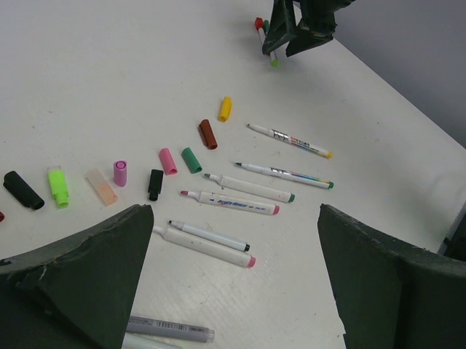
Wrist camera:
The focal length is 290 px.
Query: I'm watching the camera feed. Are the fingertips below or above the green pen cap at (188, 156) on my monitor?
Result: Below
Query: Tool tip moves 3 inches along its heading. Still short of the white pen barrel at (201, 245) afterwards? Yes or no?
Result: No
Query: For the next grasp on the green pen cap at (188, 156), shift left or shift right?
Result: Left
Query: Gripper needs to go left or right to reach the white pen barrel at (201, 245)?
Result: Left
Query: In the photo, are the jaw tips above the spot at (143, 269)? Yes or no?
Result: Yes
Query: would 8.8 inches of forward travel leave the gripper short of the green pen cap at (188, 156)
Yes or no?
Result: No
